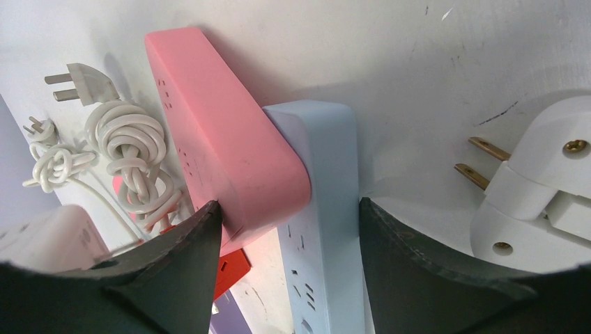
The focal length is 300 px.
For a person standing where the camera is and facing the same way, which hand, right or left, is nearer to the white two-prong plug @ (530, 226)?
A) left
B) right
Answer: B) right
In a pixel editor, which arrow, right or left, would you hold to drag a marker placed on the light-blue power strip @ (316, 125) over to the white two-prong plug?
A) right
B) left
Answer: A) right
